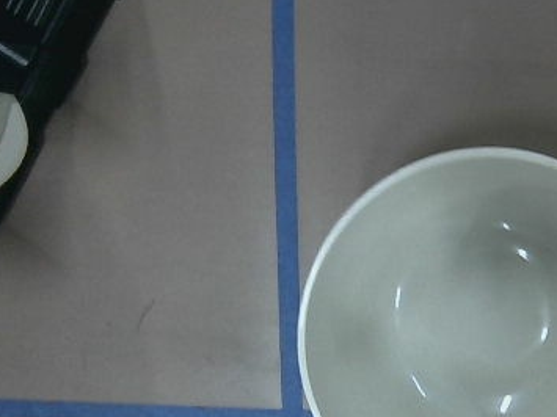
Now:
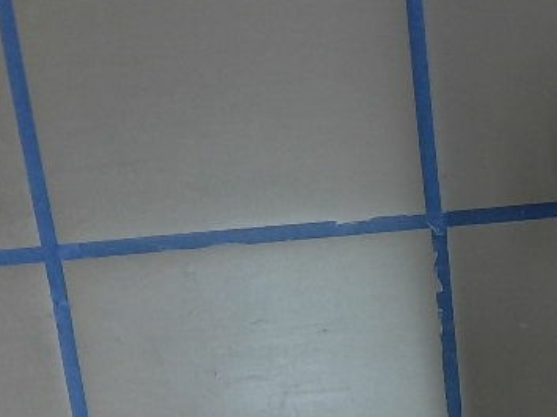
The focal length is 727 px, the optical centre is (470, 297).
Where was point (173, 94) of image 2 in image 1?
[480, 251]
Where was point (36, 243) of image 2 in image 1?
[280, 409]
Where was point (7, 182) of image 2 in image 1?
[256, 333]
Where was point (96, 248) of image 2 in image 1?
out of view
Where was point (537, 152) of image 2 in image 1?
out of view
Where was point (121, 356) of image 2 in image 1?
out of view
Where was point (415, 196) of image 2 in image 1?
out of view
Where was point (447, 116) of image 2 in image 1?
out of view
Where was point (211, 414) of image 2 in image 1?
out of view
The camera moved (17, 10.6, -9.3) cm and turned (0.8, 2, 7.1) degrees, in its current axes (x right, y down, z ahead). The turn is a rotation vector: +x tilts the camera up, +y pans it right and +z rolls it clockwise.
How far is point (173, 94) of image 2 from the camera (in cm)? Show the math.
In image 1: (480, 251)
Lens distortion: small
With the camera's turn undone = (480, 251) rotated by (-0.8, -2, -7.1) degrees = (450, 262)
Disparity in x = 450 - 173 = 277 px
Pixels from centre = 450 - 470 = -20 px
Depth = (focal length * move right - pixels from centre * move ahead) / disparity = (727 * 17 - (-20) * (-9.3)) / 277 = (12359 - 186) / 277 = 12173 / 277 = 43.9 cm
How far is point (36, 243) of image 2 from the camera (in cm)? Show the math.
In image 1: (280, 409)
Lens distortion: small
With the camera's turn undone = (280, 409) rotated by (-0.8, -2, -7.1) degrees = (268, 445)
Disparity in x = 268 - 36 = 232 px
Pixels from centre = 268 - 470 = -202 px
Depth = (focal length * move right - pixels from centre * move ahead) / disparity = (727 * 17 - (-202) * (-9.3)) / 232 = (12359 - 1878.6) / 232 = 10480.4 / 232 = 45.2 cm
